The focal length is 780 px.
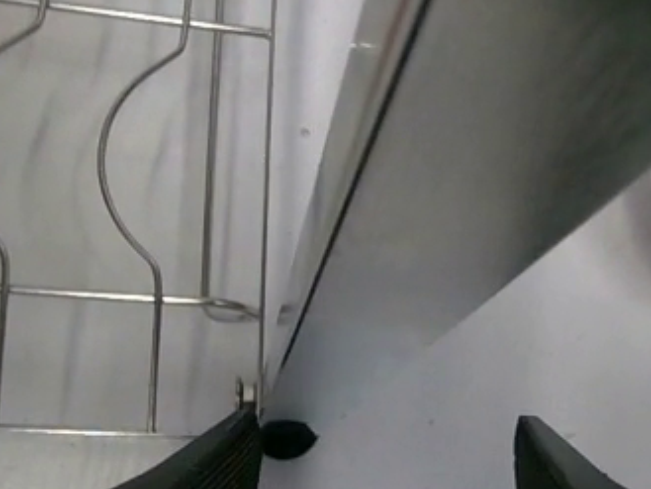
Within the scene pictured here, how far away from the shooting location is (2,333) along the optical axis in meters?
0.248

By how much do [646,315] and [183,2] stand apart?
0.202 m

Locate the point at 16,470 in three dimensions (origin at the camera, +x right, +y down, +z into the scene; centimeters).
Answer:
(-9.2, 6.8, 23.7)

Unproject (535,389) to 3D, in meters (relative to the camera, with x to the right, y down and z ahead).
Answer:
(0.074, 0.051, 0.265)

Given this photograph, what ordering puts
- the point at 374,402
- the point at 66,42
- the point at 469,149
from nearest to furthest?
the point at 469,149 < the point at 374,402 < the point at 66,42

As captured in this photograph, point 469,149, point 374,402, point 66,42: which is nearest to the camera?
point 469,149

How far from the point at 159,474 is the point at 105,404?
14.4 centimetres

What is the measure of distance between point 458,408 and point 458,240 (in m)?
0.198

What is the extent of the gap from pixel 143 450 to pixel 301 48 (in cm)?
15.1

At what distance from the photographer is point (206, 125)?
0.278 m

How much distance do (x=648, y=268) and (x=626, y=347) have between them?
33 millimetres

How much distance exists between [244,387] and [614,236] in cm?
14.9

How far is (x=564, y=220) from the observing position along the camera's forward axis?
2.53 inches

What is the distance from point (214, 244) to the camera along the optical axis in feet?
0.872

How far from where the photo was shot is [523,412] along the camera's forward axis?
10.32 inches

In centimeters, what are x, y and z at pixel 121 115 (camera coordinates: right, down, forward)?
(-6.7, -4.2, 27.5)

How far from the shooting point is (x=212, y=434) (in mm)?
127

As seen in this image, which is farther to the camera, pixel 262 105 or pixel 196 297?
pixel 262 105

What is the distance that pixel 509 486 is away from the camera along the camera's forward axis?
254 millimetres

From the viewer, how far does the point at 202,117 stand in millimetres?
279

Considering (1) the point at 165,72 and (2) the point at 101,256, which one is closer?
(2) the point at 101,256

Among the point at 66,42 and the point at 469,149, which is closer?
the point at 469,149

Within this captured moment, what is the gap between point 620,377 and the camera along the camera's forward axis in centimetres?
27.1
